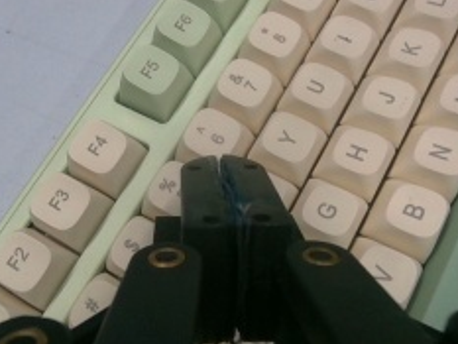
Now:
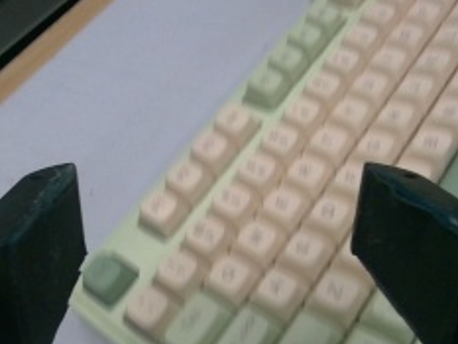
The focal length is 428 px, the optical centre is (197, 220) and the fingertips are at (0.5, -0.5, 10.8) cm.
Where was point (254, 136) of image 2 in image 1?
[134, 178]
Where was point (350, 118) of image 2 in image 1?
[287, 155]
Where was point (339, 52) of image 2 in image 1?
[269, 19]
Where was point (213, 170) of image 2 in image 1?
[70, 244]
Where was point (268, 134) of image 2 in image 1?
[157, 182]
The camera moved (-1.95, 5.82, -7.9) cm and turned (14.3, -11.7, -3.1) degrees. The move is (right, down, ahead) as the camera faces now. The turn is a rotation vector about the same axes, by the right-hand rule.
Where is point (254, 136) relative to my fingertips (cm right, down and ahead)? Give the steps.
Same point in image 1: (134, 178)
Lens distortion: small
Without the rotation = (134, 178) rotated by (-14.3, 11.7, 3.1) degrees = (222, 285)
Shift in y = 285 - 136 = 149 px
Pixels from centre = 285 - 220 = 65 px
Depth = (focal length * move down - pixels from centre * move ahead) / shift = (428 * 5.82 - 65 * (-7.9)) / 149 = (2490.96 - (-513.5)) / 149 = 3004.46 / 149 = 20.2 cm
Right of the camera = (x - centre x) * depth / focal length = (254 - 197) * 20.2 / 428 = 2.7 cm
Down from the camera = (y - centre y) * depth / focal length = (136 - 220) * 20.2 / 428 = -4.0 cm
Offset = (right, down, depth) - fingertips = (2.7, -4.0, 20.2) - (0.5, -0.5, 10.8) = (2.2, -3.5, 9.4) cm
Would closing now pinch that exact spot? no
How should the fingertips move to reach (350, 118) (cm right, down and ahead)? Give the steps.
Same point in image 1: (287, 155)
Lens distortion: small
Without the rotation = (287, 155) rotated by (-14.3, 11.7, 3.1) degrees = (384, 270)
Shift in y = 270 - 118 = 152 px
Pixels from centre = 270 - 220 = 50 px
Depth = (focal length * move down - pixels from centre * move ahead) / shift = (428 * 5.82 - 50 * (-7.9)) / 152 = (2490.96 - (-395)) / 152 = 2885.96 / 152 = 19.0 cm
Right of the camera = (x - centre x) * depth / focal length = (350 - 197) * 19.0 / 428 = 6.8 cm
Down from the camera = (y - centre y) * depth / focal length = (118 - 220) * 19.0 / 428 = -4.5 cm
Offset = (right, down, depth) - fingertips = (6.8, -4.5, 19.0) - (0.5, -0.5, 10.8) = (6.3, -4.0, 8.2) cm
Would closing now pinch that exact spot? no
